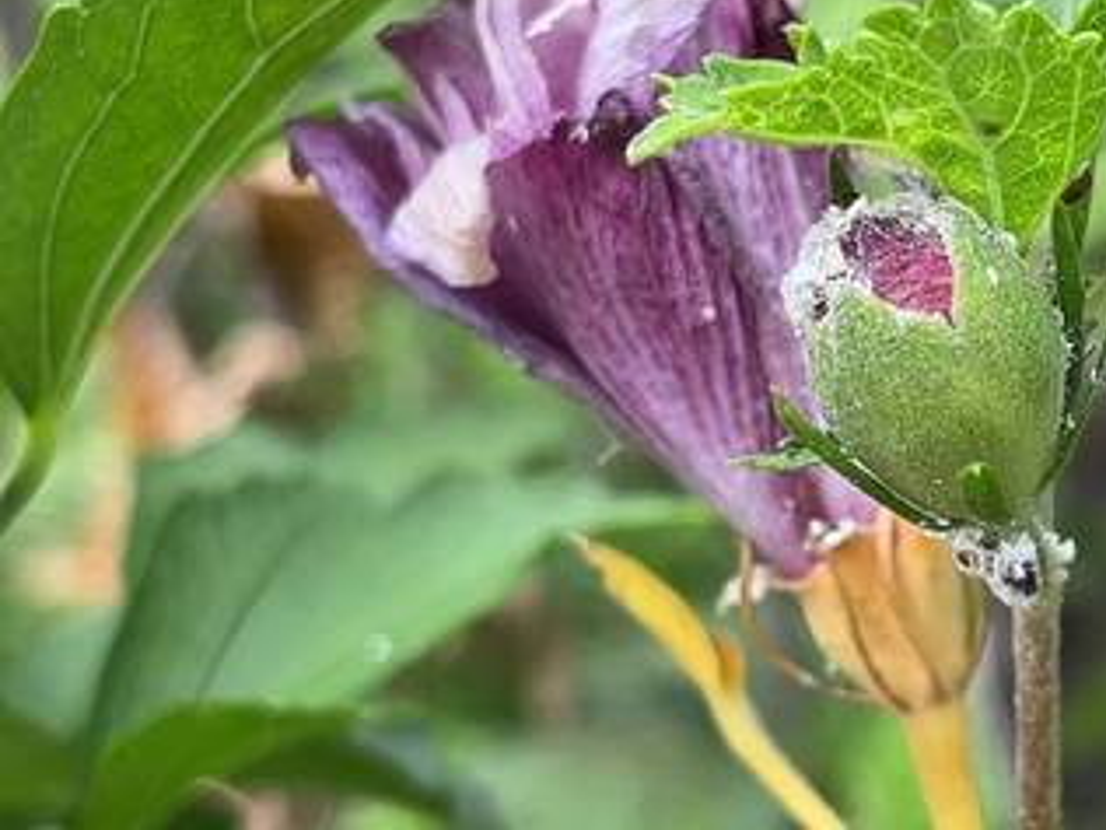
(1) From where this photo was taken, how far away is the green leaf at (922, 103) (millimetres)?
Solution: Estimated at 215 mm.
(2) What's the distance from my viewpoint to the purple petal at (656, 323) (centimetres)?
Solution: Maybe 23.8 cm.
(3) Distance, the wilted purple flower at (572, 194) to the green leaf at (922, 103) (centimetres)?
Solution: About 2.7 cm, straight-line.
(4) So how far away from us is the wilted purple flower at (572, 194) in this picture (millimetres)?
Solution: Roughly 234 mm from the viewpoint.
